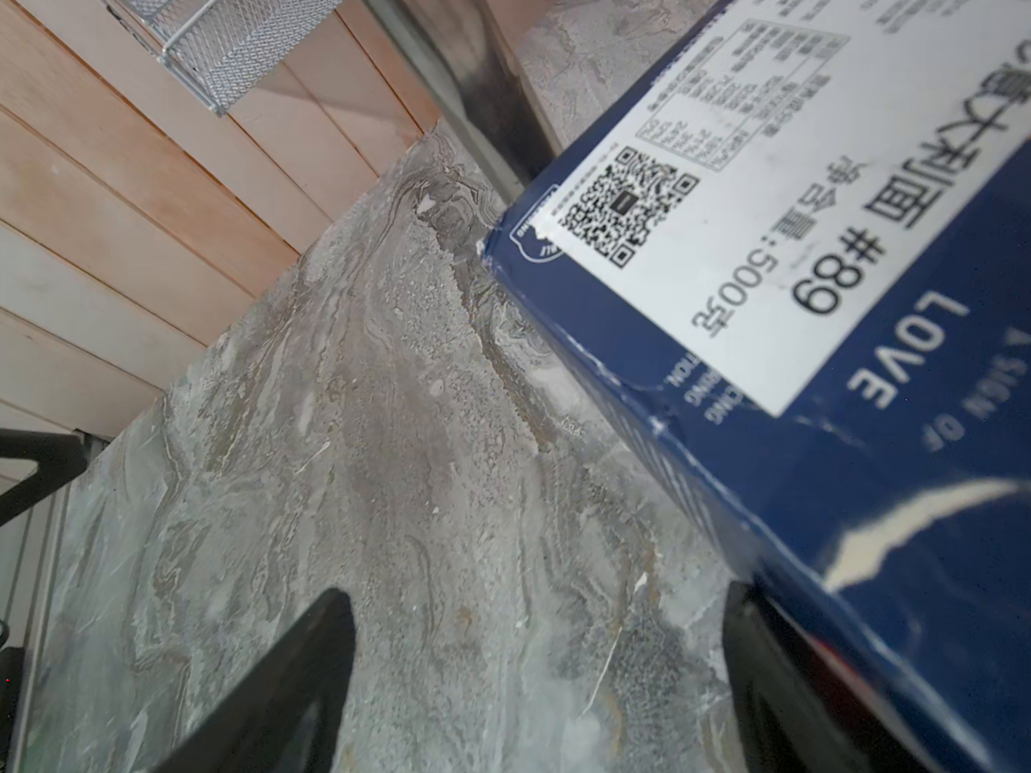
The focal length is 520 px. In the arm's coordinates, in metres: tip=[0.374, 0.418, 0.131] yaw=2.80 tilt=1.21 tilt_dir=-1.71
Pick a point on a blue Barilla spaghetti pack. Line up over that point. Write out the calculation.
Blue Barilla spaghetti pack: pixel (909, 265)
Where the gripper would land: (702, 694)
Error right in the picture ≈ 0.071 m
Error up in the picture ≈ 0.031 m
Picture right, in the arm's axes = (cos(yaw), sin(yaw)) = (cos(2.80), sin(2.80)) = (-0.942, 0.335)
Picture up, in the arm's axes = (-sin(yaw), cos(yaw)) = (-0.335, -0.942)
Move = error right × picture right + error up × picture up = 0.071 × (-0.942, 0.335) + 0.031 × (-0.335, -0.942) = (-0.077, -0.005) m
Goal = tip + move = (0.374, 0.418) + (-0.077, -0.005) = (0.297, 0.413) m
Length of the move = √((-0.077)² + (-0.005)²) = 0.077 m
Lined up already (within 0.02 m)? 0.077 ≥ 0.02, so no
